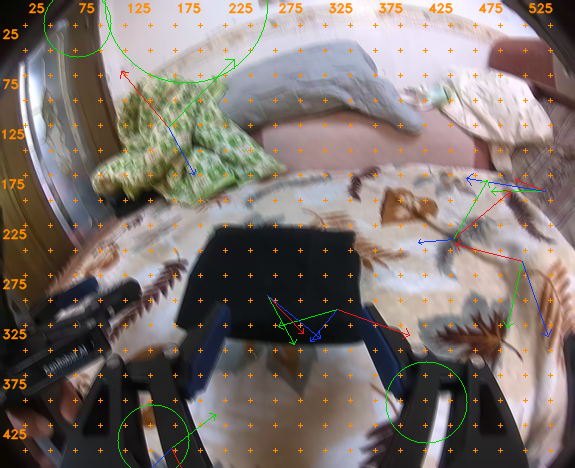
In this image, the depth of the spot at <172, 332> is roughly 9.7 inches.
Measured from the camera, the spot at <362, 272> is 10.7 inches away.
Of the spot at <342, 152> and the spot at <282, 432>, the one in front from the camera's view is the spot at <282, 432>.
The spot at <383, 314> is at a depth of 8.8 inches.
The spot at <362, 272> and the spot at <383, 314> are 2.6 inches apart.
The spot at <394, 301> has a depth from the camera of 9.2 inches.
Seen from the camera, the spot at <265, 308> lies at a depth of 8.4 inches.
